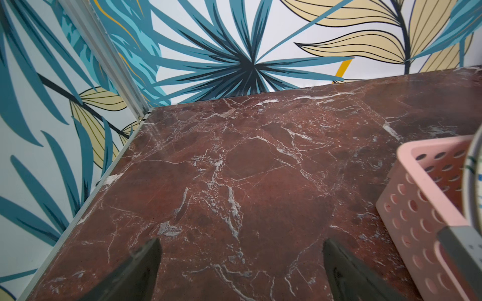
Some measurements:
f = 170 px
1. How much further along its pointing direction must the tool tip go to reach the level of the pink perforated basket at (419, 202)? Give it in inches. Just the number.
1.2
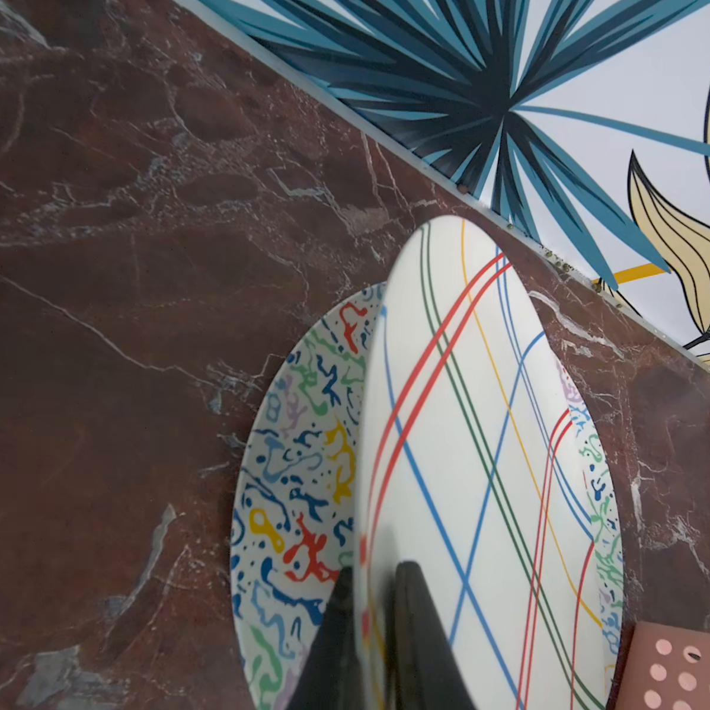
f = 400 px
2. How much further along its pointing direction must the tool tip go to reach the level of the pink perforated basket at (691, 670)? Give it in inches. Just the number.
2.5
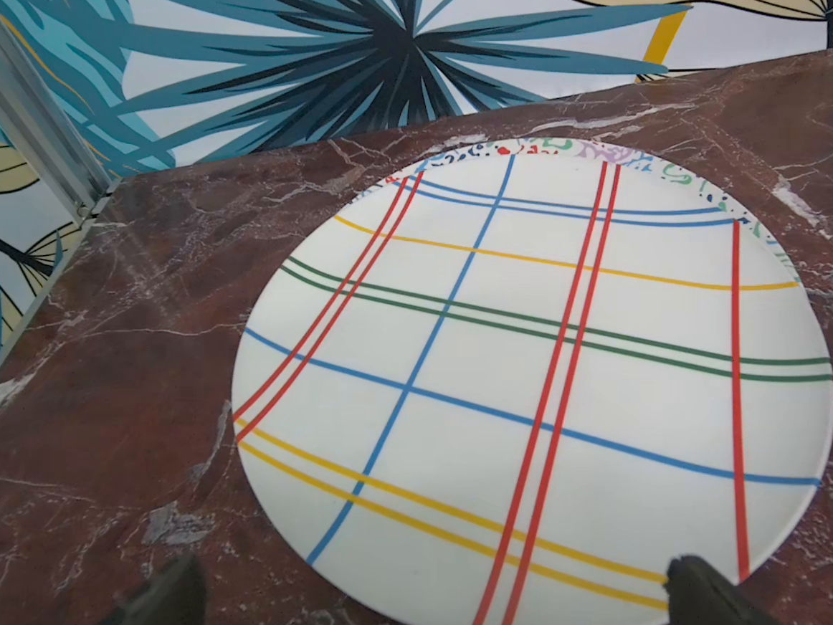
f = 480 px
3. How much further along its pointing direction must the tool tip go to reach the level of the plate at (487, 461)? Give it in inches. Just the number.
3.0
